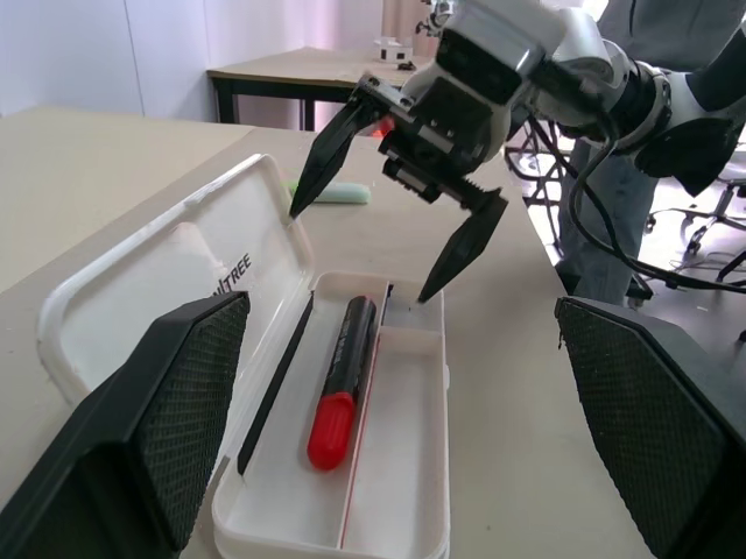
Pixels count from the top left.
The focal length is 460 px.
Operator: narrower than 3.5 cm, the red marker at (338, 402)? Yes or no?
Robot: Yes
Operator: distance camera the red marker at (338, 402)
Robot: Somewhere near 8.4 in.
